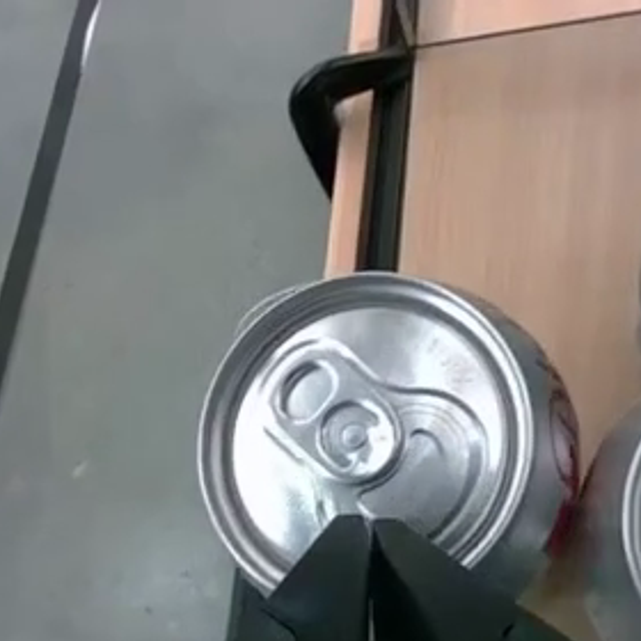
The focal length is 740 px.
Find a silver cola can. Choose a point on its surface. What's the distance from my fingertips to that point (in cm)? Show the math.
Where the fingertips would meet: pixel (370, 548), depth: about 11.0 cm
Silver cola can: pixel (390, 413), depth: about 11.8 cm
Ahead = object depth - fingertip depth = 11.8 - 11.0 = 0.8 cm
Right of the fingertips: about 0.4 cm
Down from the fingertips: about -2.0 cm
Total distance = sqrt(ahead^2 + right^2 + down^2) = sqrt(0.8^2 + 0.4^2 + (-2.0)^2) = 2.2 cm
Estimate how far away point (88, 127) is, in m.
1.716
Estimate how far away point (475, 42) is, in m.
0.276
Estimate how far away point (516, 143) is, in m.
0.260
